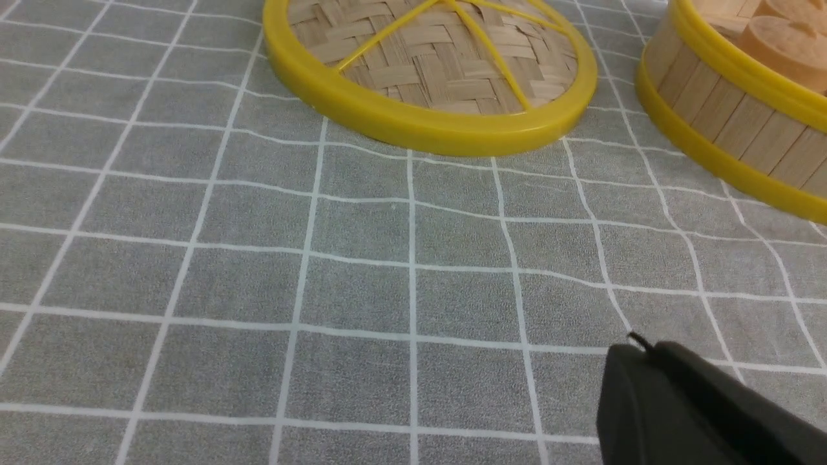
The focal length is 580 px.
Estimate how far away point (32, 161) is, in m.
0.270
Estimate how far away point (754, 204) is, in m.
0.350
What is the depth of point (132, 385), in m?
0.205
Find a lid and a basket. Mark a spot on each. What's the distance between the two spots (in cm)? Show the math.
Lid: at (427, 61), depth ≈ 34.6 cm
Basket: at (723, 115), depth ≈ 35.0 cm
Offset across the image ≈ 17.9 cm
Depth offset = 35.0 - 34.6 = 0.4 cm
Straight-line distance = √(offset across the image² + depth offset²) = √(17.9² + 0.4²) = 17.9 cm
